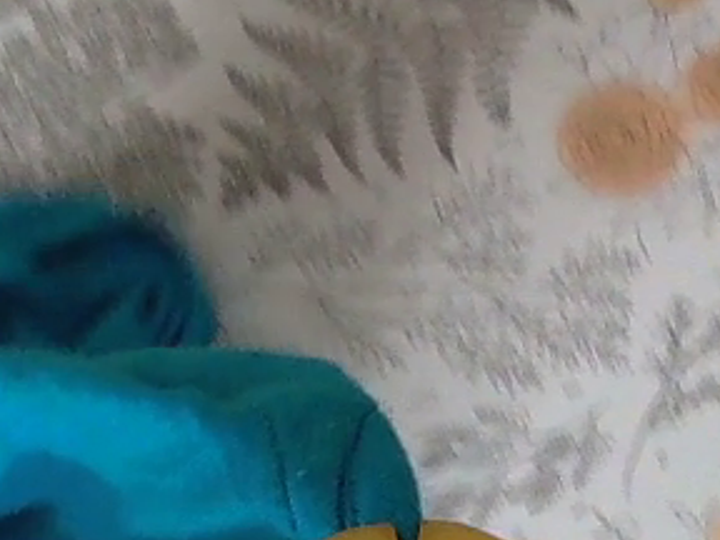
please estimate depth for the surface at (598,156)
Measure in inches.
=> Estimated at 12.6 in.
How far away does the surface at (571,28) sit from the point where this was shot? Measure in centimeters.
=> Roughly 32.8 cm.
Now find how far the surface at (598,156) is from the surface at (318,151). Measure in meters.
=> 0.095 m
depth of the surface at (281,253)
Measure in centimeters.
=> 33.5 cm.
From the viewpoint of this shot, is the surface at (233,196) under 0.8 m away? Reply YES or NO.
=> YES
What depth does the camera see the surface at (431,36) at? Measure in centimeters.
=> About 33.7 cm.
